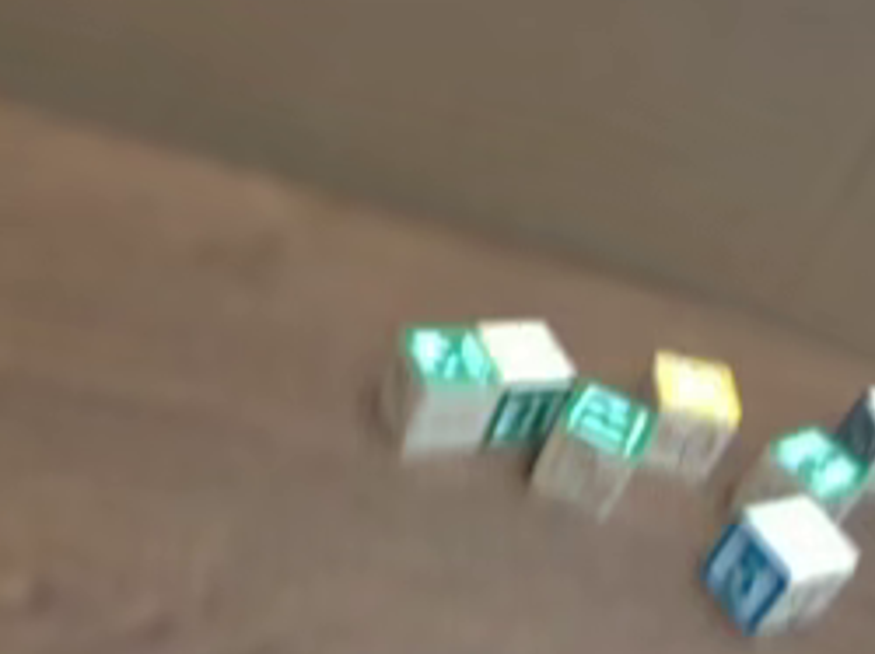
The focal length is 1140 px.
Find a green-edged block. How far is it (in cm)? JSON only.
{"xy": [603, 414], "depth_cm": 38.8}
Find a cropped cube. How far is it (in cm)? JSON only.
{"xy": [782, 564], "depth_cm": 35.6}
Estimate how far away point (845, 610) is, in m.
0.393
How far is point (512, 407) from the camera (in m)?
0.398
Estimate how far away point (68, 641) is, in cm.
31.0
